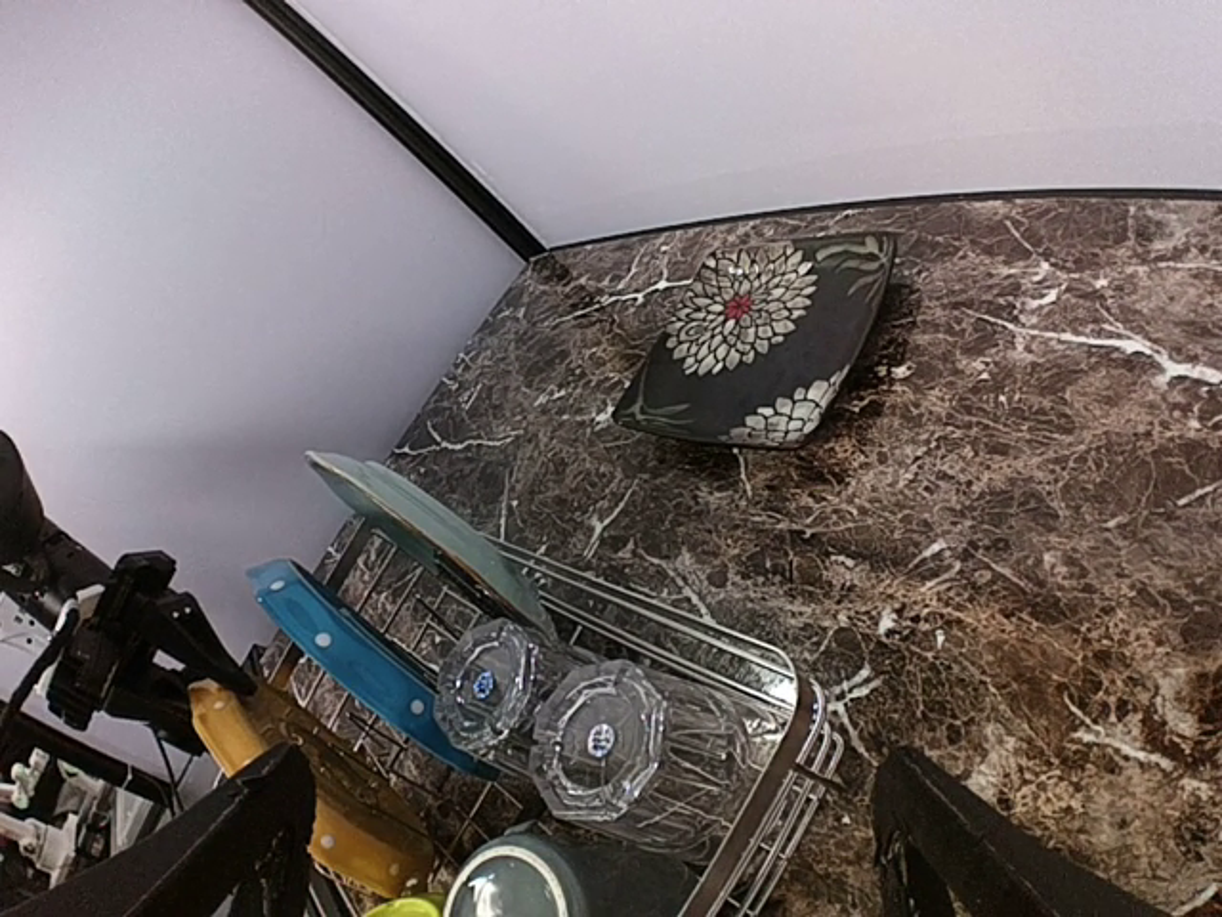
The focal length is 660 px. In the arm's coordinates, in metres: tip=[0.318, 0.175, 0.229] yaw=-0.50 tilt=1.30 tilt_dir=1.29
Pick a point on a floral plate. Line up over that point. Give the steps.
Floral plate: at (749, 363)
Going straight down, the gripper lands at: (917, 871)
Error right in the picture ≈ -0.023 m
Error up in the picture ≈ 0.350 m
Picture right, in the arm's axes = (cos(yaw), sin(yaw)) = (cos(-0.50), sin(-0.50)) = (0.878, -0.479)
Picture up, in the arm's axes = (-sin(yaw), cos(yaw)) = (0.479, 0.878)
Move = error right × picture right + error up × picture up = -0.023 × (0.878, -0.479) + 0.350 × (0.479, 0.878) = (0.147, 0.318) m
New position = tip + move = (0.318, 0.175) + (0.147, 0.318) = (0.465, 0.493) m
Length of the move = √(0.147² + 0.318²) = 0.350 m
Lined up before moving (within 0.02 m)? 0.350 ≥ 0.02, so no
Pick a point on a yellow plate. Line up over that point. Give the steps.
Yellow plate: at (371, 839)
Going straight down, the gripper lands at: (917, 871)
Error right in the picture ≈ -0.239 m
Error up in the picture ≈ 0.033 m
Picture right, in the arm's axes = (cos(yaw), sin(yaw)) = (cos(-0.50), sin(-0.50)) = (0.878, -0.479)
Picture up, in the arm's axes = (-sin(yaw), cos(yaw)) = (0.479, 0.878)
Move = error right × picture right + error up × picture up = -0.239 × (0.878, -0.479) + 0.033 × (0.479, 0.878) = (-0.194, 0.143) m
New position = tip + move = (0.318, 0.175) + (-0.194, 0.143) = (0.124, 0.318) m
Length of the move = √((-0.194)² + 0.143²) = 0.241 m
Lined up before moving (within 0.02 m)? 0.241 ≥ 0.02, so no
